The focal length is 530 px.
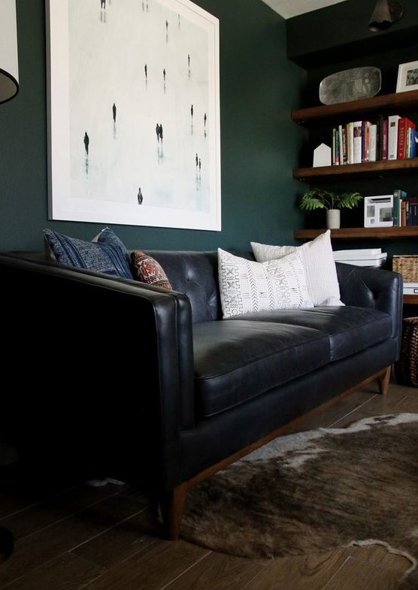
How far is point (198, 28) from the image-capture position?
321 cm

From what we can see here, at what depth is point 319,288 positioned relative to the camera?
3025 millimetres

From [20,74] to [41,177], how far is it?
1.39 feet

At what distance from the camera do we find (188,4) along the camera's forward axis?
3.12m

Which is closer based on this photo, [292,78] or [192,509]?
[192,509]

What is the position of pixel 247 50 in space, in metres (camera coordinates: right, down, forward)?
(0.28, -1.74, 3.76)

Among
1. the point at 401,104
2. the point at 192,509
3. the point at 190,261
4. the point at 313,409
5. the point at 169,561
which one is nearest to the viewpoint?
the point at 169,561

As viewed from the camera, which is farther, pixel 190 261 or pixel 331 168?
pixel 331 168

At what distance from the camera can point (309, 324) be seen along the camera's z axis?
2268 millimetres

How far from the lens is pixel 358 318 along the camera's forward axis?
2.56m

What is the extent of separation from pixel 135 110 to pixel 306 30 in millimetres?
2043

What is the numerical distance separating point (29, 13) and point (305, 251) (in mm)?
1839

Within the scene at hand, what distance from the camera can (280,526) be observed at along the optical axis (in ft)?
4.90

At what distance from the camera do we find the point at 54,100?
7.70ft

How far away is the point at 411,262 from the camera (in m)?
3.77

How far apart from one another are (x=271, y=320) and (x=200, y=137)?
1.46 m

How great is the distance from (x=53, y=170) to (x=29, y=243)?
0.35 metres

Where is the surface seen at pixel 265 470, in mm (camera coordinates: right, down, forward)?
(198, 622, 1871)

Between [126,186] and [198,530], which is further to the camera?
[126,186]

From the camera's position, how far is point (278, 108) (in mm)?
4113

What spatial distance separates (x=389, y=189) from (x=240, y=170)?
1.29m

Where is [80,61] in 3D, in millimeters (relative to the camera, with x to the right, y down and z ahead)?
(-600, -1088, 2463)

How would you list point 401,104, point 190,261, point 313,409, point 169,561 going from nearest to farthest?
point 169,561
point 313,409
point 190,261
point 401,104
